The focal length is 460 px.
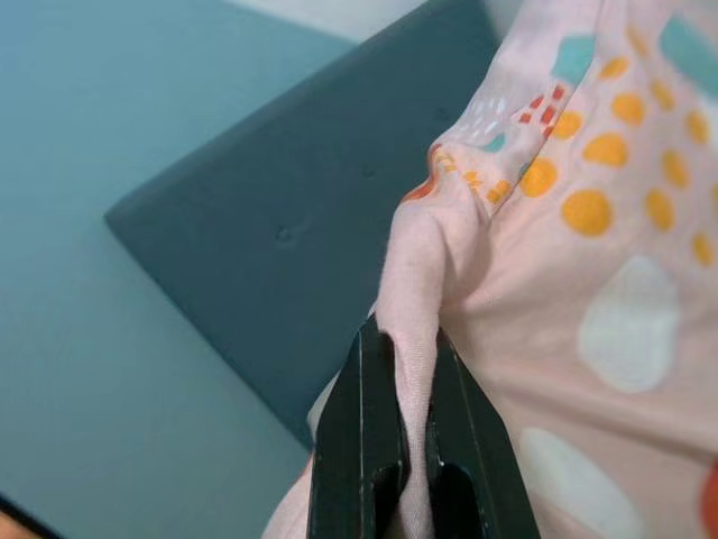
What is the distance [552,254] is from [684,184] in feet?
0.19

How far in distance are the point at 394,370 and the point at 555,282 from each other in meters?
0.06

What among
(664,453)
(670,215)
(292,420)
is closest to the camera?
(664,453)

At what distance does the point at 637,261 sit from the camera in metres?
0.12

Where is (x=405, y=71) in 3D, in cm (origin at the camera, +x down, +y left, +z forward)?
(-35.7, -8.7, 84.9)

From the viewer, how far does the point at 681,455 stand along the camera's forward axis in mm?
108

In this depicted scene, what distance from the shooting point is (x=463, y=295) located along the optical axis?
0.11 m

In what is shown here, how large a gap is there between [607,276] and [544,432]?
4.4 centimetres

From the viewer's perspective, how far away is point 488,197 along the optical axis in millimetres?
118

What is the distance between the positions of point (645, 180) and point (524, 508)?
10.6 cm

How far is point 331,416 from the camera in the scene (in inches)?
2.92

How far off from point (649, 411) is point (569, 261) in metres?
0.04

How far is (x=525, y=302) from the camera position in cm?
11.3

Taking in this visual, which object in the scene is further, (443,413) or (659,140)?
(659,140)

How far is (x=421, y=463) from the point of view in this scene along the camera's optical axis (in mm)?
71

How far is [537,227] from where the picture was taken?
11.8cm

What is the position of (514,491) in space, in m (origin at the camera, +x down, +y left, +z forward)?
(0.033, -0.022, 0.065)

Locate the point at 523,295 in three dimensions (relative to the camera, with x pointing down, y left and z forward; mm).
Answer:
(8, -41, 112)

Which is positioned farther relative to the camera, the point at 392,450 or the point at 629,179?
the point at 629,179

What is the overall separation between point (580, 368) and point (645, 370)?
1.7 cm

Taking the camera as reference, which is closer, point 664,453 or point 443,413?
point 443,413

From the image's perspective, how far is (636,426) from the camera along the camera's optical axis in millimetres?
110

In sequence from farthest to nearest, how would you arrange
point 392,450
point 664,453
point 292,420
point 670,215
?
1. point 292,420
2. point 670,215
3. point 664,453
4. point 392,450
